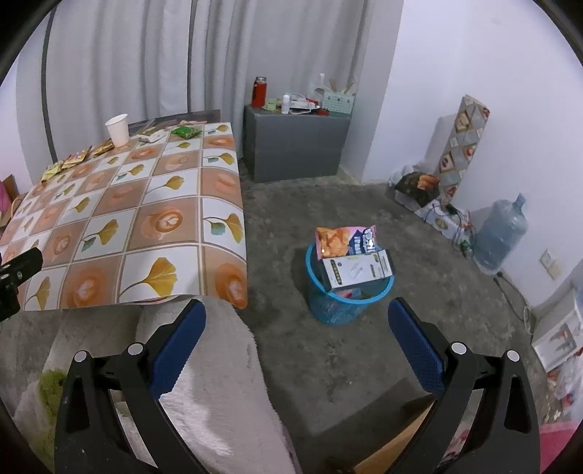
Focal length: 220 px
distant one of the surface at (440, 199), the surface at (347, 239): surface at (440, 199)
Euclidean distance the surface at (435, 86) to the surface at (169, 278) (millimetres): 1691
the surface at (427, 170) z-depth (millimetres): 1398
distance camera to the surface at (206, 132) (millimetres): 513
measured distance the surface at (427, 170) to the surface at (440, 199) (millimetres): 343
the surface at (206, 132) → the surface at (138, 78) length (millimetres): 876
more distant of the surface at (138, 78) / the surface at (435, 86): surface at (435, 86)
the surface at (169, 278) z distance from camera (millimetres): 199
